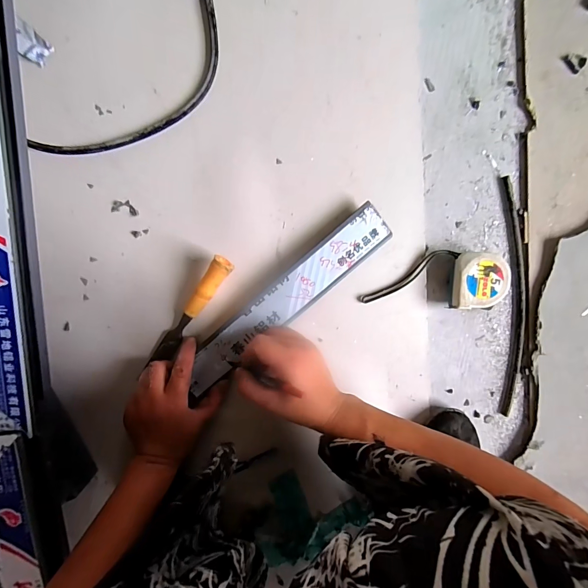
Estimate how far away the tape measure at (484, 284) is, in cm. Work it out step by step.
Edges: (452, 280), (510, 280)
True size ≈ 7.2 cm
Size in pixels = 510 − 452 = 58 px
Focal length ≈ 350 px
Distance = focal length × true size ÷ size in pixels = 350 × 7.2 ÷ 58 = 43.4 cm
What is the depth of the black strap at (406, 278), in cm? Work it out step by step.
Edges: (359, 301), (452, 250)
True size ≈ 13.4 cm
Size in pixels = √((452 − 359)² + (301 − 250)²) = 106 px
Distance = focal length × true size ÷ size in pixels = 350 × 13.4 ÷ 106 = 44.2 cm
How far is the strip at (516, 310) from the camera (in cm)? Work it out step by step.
Edges: (508, 175), (509, 414)
True size ≈ 30.8 cm
Size in pixels = √((509 − 508)² + (414 − 175)²) = 239 px
Distance = focal length × true size ÷ size in pixels = 350 × 30.8 ÷ 239 = 45.1 cm
